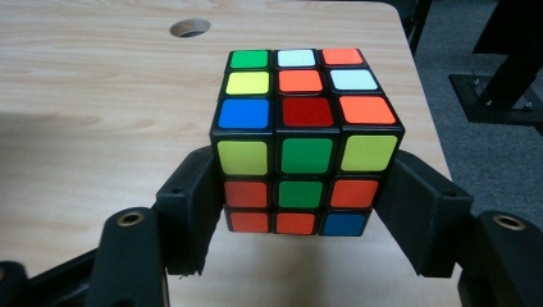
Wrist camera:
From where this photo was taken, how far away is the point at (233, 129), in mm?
78
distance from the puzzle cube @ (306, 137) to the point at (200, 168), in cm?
3.0
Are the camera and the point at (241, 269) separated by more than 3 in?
Yep.
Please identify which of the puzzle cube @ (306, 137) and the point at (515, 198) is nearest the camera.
puzzle cube @ (306, 137)
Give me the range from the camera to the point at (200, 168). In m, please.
0.076
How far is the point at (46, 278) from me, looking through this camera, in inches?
2.3
